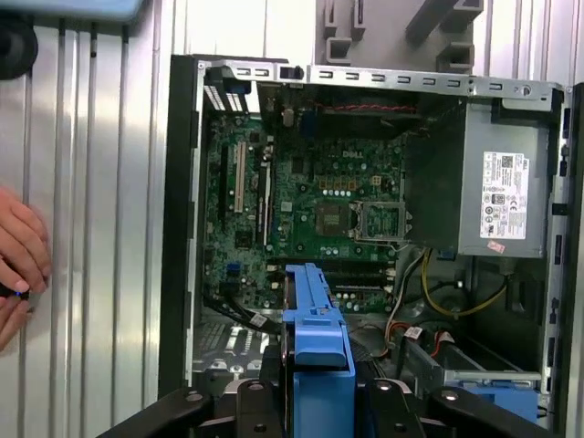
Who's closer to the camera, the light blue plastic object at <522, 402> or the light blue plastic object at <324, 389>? The light blue plastic object at <324, 389>
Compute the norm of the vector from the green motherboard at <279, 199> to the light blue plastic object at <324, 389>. 0.348 metres
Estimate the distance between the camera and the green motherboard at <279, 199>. 0.460 metres
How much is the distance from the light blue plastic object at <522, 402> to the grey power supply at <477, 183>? 0.196 metres
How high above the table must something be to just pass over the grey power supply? 0.154 metres
